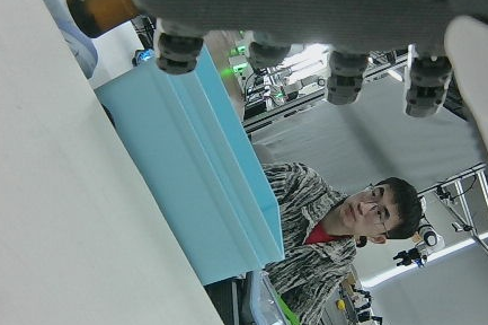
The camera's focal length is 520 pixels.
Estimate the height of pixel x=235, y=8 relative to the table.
Approx. 22.6cm

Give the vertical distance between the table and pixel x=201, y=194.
Approx. 5.4cm

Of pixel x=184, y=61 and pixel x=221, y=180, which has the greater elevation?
Pixel x=184, y=61

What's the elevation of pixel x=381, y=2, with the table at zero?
Approx. 24.9cm

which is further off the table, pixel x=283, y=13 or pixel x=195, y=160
Pixel x=283, y=13

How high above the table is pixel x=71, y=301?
Approx. 0.0cm

